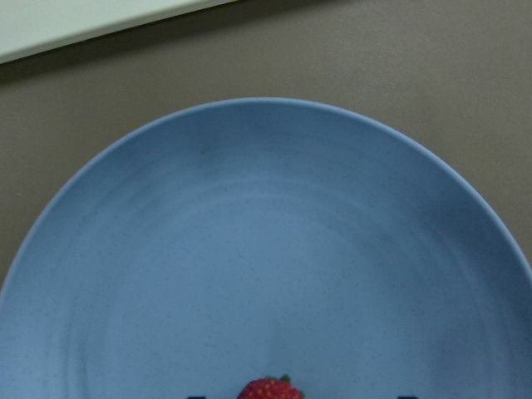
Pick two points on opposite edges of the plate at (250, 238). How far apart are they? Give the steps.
Real size ≈ 12.0 cm
Edges: (266, 98), (266, 374)
Size in pixels = 374 − 98 = 276 px
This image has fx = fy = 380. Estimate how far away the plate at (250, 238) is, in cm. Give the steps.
Depth = focal length × real size ÷ size in pixels = 380 × 12.0 ÷ 276 = 16.5 cm
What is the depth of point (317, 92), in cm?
19.4
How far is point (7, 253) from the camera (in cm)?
20.0
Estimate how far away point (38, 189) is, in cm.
20.4
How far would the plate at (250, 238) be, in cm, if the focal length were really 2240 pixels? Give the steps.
Depth = focal length × real size ÷ size in pixels = 2240 × 12.0 ÷ 276 = 97.4 cm
